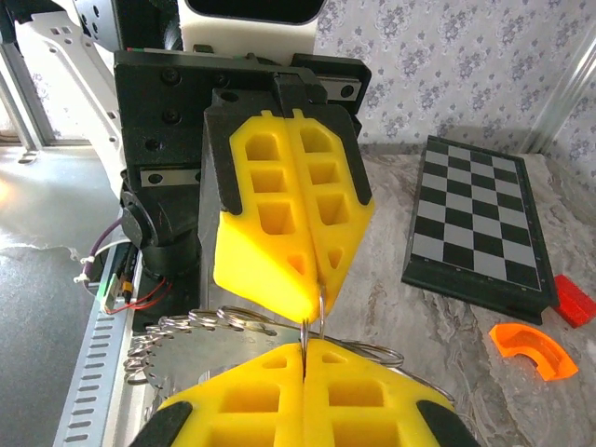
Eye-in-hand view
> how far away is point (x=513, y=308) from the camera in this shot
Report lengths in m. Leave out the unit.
0.452
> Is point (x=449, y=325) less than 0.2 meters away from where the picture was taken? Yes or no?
No.
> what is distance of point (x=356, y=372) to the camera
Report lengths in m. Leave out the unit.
0.074
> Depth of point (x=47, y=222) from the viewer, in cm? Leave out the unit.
50.1
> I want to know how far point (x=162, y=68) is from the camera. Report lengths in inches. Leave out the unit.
4.6
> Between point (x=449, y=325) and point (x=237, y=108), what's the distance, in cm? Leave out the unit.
41.2
